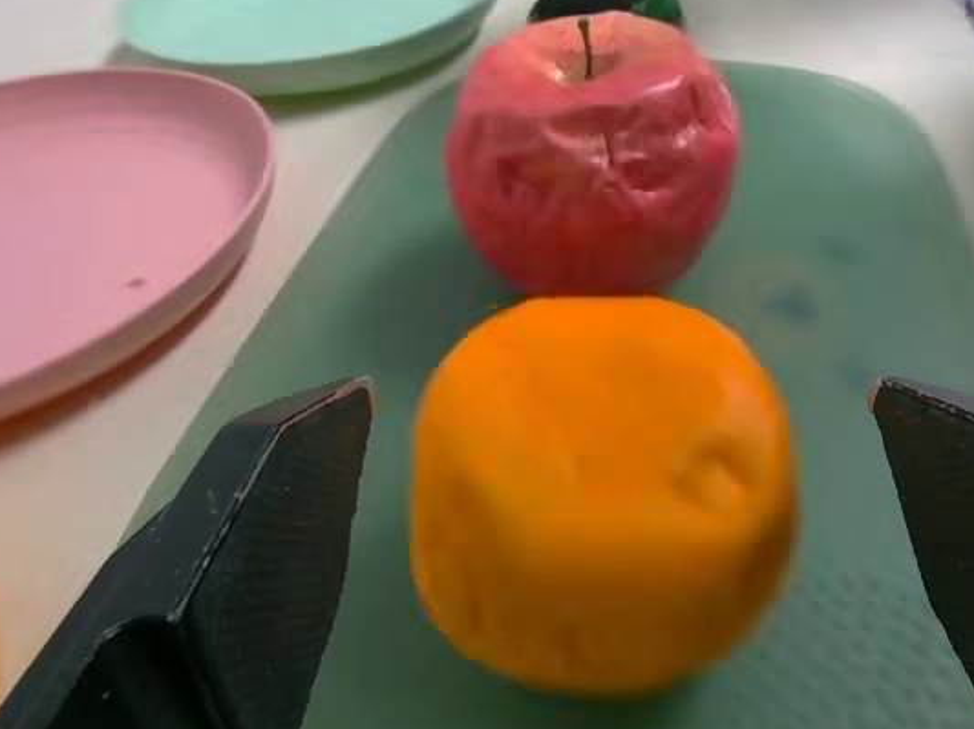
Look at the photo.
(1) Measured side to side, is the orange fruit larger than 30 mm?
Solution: yes
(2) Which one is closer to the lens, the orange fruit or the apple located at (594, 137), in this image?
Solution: the orange fruit
